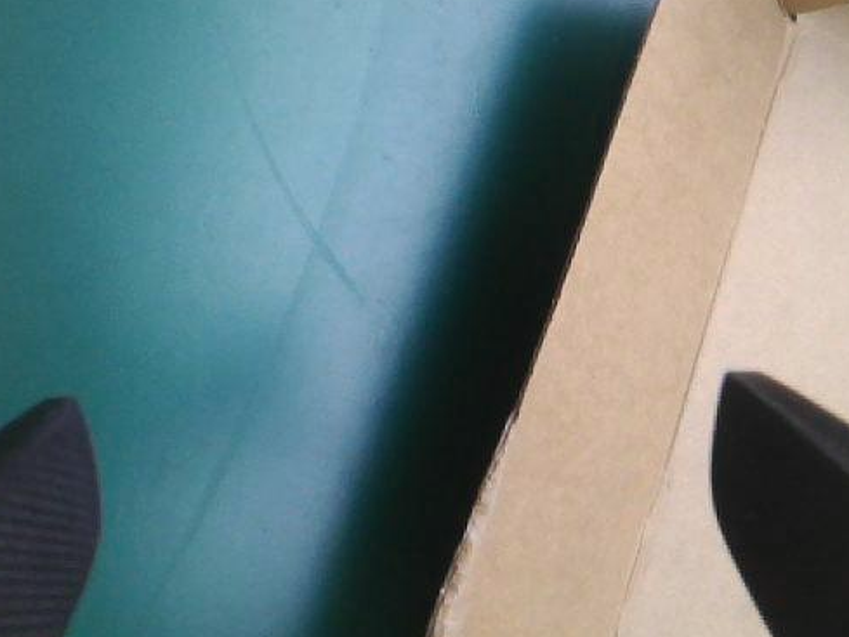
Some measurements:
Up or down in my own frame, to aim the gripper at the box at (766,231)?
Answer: down
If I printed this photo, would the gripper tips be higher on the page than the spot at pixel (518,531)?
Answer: yes
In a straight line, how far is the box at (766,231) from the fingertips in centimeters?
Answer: 24.7 centimeters
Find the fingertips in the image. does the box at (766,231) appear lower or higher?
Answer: higher
